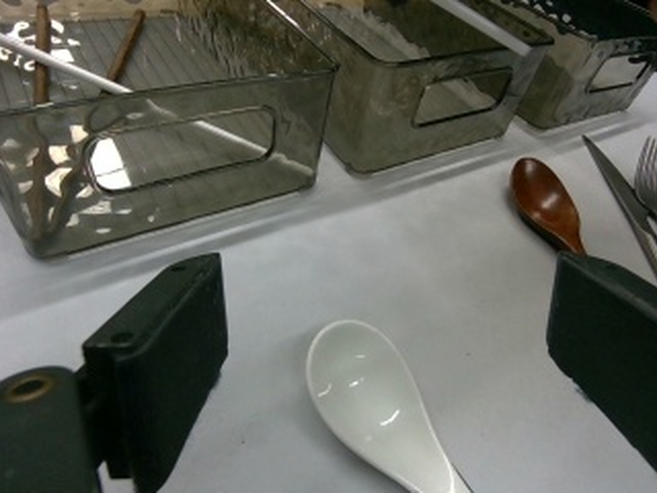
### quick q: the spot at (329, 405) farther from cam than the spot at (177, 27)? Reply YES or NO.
NO.

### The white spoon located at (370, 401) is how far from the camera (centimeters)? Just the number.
17.3

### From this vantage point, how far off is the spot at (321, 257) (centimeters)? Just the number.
23.4

